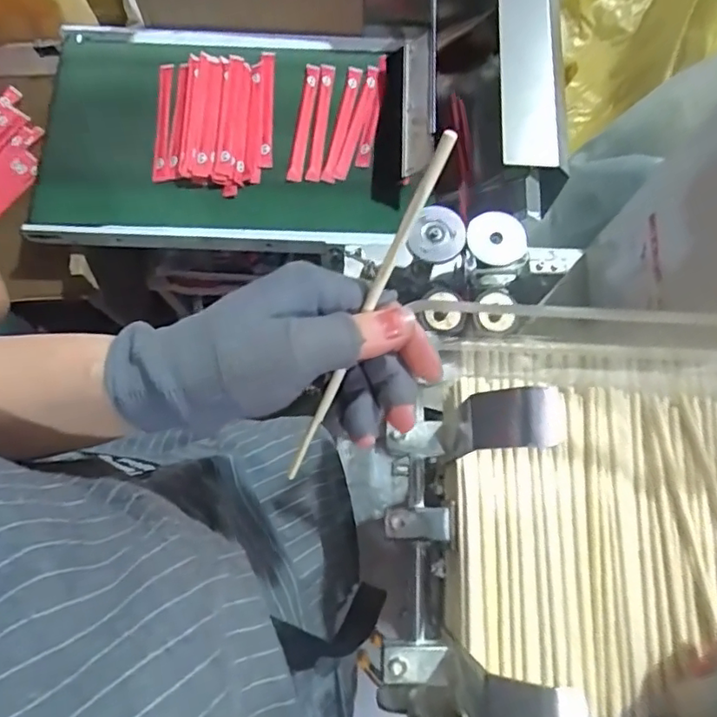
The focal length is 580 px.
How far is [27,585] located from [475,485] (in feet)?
0.797

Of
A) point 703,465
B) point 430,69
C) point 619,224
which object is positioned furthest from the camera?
point 430,69

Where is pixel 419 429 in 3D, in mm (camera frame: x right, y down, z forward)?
(39, 45, 373)

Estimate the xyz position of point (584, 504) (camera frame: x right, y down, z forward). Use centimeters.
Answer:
(14.2, 9.2, 36.7)

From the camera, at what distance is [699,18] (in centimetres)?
131.5

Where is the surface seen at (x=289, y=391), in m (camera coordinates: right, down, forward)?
(-0.029, 0.014, 0.247)

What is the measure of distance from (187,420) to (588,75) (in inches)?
76.10

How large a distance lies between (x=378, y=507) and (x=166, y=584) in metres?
0.663

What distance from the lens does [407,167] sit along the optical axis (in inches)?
37.20

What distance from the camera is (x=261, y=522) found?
1.297ft

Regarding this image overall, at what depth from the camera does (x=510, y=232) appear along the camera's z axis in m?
0.857

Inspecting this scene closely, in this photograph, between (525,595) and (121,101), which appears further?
(121,101)

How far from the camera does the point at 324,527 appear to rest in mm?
464

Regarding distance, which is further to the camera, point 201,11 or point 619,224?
point 201,11

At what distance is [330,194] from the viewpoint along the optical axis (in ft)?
3.296

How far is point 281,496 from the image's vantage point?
1.360 feet

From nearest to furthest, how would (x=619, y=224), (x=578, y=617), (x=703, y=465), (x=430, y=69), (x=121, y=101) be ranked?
(x=578, y=617), (x=703, y=465), (x=619, y=224), (x=430, y=69), (x=121, y=101)

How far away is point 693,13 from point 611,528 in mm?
1430

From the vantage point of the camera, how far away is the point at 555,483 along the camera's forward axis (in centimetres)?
36.3

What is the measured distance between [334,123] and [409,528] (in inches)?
33.76

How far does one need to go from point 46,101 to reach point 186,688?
130.5 centimetres

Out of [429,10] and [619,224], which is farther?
[429,10]

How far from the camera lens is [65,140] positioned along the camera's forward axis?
1.096 meters
